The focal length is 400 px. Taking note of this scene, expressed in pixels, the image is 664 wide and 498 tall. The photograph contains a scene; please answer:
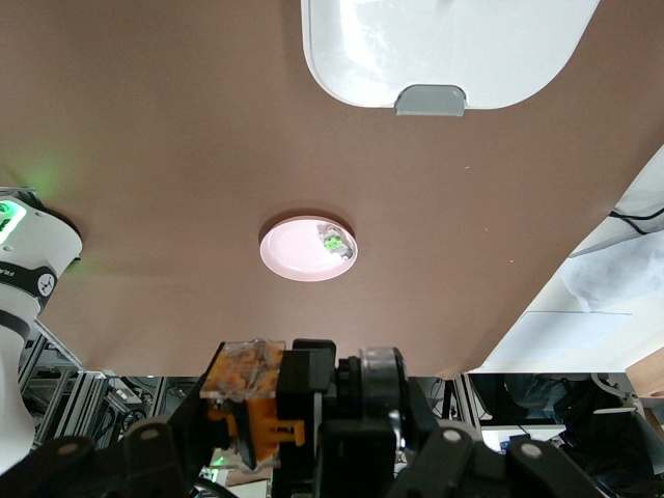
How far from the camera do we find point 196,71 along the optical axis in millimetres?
499

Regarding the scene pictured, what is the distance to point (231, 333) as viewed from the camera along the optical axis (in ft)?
3.409

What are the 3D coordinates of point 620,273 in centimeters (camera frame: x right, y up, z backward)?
(61.9, -4.3, -86.4)

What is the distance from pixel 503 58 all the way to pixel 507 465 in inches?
13.68

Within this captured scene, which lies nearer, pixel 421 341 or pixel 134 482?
pixel 134 482

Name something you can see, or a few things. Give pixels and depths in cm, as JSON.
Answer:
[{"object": "orange switch", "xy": [253, 407], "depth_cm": 12.1}]

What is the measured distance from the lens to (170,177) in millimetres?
632

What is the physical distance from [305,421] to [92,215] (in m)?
0.712

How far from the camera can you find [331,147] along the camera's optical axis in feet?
1.958

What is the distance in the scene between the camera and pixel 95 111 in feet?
1.765

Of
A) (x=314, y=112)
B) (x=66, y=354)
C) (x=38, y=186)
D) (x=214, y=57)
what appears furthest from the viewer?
(x=66, y=354)

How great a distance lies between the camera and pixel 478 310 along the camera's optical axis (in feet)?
3.242

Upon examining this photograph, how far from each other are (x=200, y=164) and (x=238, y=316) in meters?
0.464

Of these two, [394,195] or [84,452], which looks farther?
[394,195]

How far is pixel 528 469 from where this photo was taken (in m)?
0.096

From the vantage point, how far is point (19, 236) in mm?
632

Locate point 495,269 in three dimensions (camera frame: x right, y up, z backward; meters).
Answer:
(0.341, -0.034, -0.855)

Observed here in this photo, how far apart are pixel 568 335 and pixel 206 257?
989 mm
